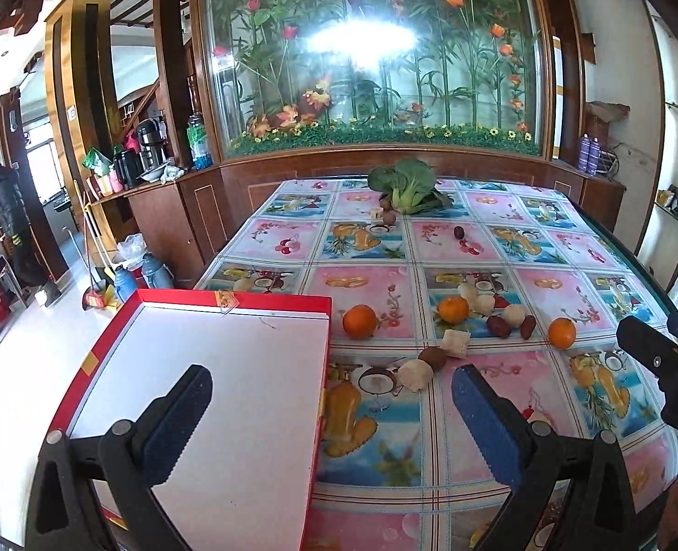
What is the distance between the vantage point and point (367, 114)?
1240 mm

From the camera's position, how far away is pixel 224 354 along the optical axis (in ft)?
0.848

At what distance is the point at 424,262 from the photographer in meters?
0.384

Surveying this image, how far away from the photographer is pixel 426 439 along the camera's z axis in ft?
0.608

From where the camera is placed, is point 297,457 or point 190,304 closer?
point 297,457

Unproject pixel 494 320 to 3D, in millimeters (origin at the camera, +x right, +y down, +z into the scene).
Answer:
(165, 46, 265)

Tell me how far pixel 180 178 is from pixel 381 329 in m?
1.381

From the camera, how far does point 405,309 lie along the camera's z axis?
31.2cm

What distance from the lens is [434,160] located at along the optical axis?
125.2cm

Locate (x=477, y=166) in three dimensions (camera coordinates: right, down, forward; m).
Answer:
(0.699, -0.555, 1.238)

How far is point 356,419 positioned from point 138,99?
2.361 m

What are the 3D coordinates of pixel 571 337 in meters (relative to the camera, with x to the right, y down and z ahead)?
(0.245, 0.061, 0.218)

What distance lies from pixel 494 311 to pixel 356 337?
168 mm

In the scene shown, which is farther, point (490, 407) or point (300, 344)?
point (300, 344)

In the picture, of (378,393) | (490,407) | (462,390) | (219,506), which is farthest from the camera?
(378,393)

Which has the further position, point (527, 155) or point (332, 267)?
point (527, 155)

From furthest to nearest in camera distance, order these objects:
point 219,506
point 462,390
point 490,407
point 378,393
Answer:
1. point 378,393
2. point 219,506
3. point 462,390
4. point 490,407

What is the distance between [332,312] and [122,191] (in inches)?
65.09

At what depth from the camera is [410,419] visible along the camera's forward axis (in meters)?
0.203

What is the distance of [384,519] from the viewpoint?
0.136 meters

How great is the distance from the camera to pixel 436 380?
23.0cm

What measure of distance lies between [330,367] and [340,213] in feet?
1.162

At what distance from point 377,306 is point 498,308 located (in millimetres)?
147
